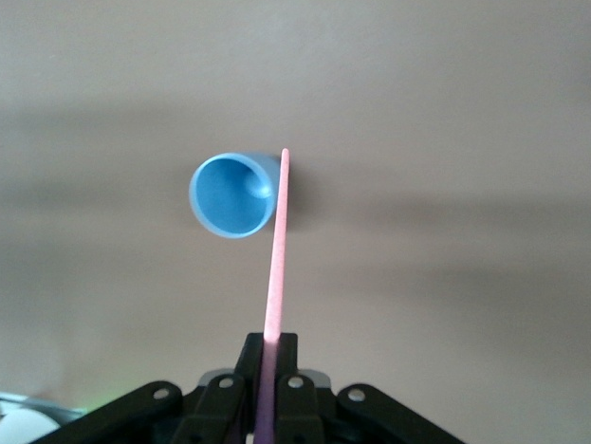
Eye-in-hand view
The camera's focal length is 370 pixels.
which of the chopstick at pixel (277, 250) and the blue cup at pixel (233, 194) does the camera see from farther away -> blue cup
